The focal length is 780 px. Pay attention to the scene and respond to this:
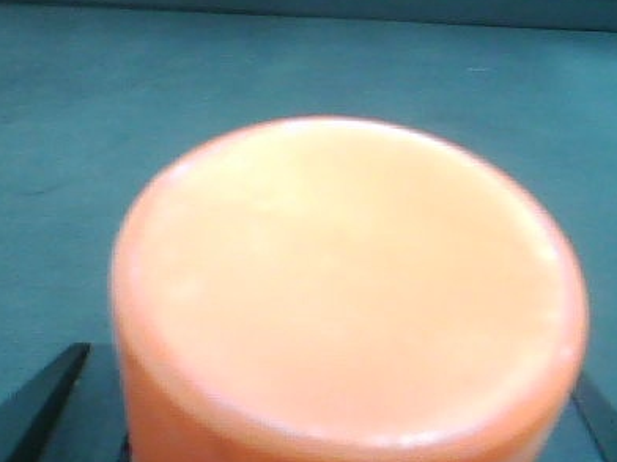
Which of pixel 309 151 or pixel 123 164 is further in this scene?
pixel 123 164

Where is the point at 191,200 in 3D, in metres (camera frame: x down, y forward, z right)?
(-0.004, 0.090, -0.014)

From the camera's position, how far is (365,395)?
7.2 cm

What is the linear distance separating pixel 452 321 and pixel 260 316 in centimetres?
1.9

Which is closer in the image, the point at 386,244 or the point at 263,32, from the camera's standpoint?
the point at 386,244

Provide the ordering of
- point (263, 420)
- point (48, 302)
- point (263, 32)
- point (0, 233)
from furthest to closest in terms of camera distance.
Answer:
point (263, 32) → point (0, 233) → point (48, 302) → point (263, 420)

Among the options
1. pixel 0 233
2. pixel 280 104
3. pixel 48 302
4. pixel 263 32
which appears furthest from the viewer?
pixel 263 32

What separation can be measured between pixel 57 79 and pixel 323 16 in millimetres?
254

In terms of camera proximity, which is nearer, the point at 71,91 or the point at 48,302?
the point at 48,302

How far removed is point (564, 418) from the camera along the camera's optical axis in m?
0.092

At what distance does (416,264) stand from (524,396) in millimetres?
18

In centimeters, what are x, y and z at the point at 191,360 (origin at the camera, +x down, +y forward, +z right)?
(1.2, 7.3, -1.1)

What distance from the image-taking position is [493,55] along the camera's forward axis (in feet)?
2.273

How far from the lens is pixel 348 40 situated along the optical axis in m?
0.706

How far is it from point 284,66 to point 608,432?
0.604 meters

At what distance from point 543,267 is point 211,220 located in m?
0.037

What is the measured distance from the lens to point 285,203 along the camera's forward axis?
0.091m

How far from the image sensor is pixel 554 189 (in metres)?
0.553

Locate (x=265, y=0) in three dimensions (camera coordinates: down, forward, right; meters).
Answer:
(-0.219, 0.723, -0.041)

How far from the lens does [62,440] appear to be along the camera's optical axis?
9.1cm

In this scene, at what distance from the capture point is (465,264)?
84 mm

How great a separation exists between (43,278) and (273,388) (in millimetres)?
430

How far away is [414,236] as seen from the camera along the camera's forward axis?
8.8 cm
